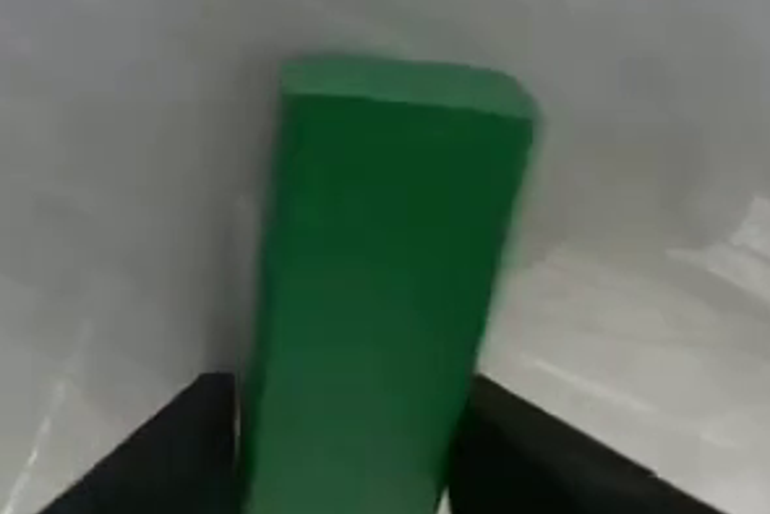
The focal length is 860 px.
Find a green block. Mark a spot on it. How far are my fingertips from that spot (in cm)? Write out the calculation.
Where the fingertips would meet: pixel (360, 422), depth ≈ 10.9 cm
Green block: pixel (405, 134), depth ≈ 8.1 cm
Forward = object depth − fingertip depth = 8.1 − 10.9 = -2.8 cm
Right of the fingertips ≈ 0.2 cm
Down from the fingertips ≈ -3.2 cm
Total distance = √(forward² + right² + down²) = √((-2.8)² + 0.2² + (-3.2)²) = 4.3 cm
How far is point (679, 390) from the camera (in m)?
0.114
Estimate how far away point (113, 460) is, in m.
0.080
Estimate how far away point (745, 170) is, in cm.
9.9
